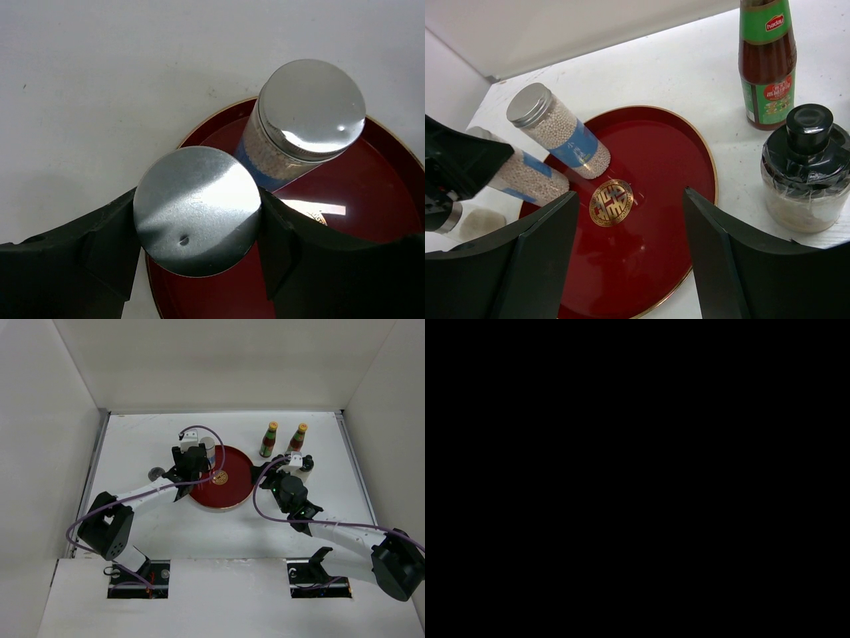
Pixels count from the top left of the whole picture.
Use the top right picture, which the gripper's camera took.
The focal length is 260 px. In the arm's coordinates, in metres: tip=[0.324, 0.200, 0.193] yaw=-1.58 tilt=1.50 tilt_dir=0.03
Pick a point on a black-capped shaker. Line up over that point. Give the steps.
Black-capped shaker: pixel (807, 173)
Spot straight below the gripper: (705, 263)
Offset right in the image ≈ 0.100 m
Offset up in the image ≈ 0.022 m
Image right, in the arm's axes = (cos(yaw), sin(yaw)) = (cos(-1.58), sin(-1.58)) = (-0.009, -1.000)
Image up, in the arm's axes = (-sin(yaw), cos(yaw)) = (1.000, -0.009)
Move = offset right × image right + offset up × image up = 0.100 × (-0.009, -1.000) + 0.022 × (1.000, -0.009) = (0.021, -0.100) m
New position = tip + move = (0.324, 0.200) + (0.021, -0.100) = (0.345, 0.100) m
Distance to move = √(0.021² + (-0.100)²) = 0.102 m
Lined up before moving (within 0.02 m)? 0.102 ≥ 0.02, so no
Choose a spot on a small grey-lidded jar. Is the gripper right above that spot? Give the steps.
Small grey-lidded jar: pixel (465, 223)
Spot straight below the gripper: (705, 263)
Offset right in the image ≈ -0.330 m
Offset up in the image ≈ 0.078 m
Image right, in the arm's axes = (cos(yaw), sin(yaw)) = (cos(-1.58), sin(-1.58)) = (-0.009, -1.000)
Image up, in the arm's axes = (-sin(yaw), cos(yaw)) = (1.000, -0.009)
Move = offset right × image right + offset up × image up = -0.330 × (-0.009, -1.000) + 0.078 × (1.000, -0.009) = (0.081, 0.329) m
New position = tip + move = (0.324, 0.200) + (0.081, 0.329) = (0.405, 0.529) m
Distance to move = √(0.081² + 0.329²) = 0.339 m
Lined up (within 0.02 m)? 0.339 ≥ 0.02, so no
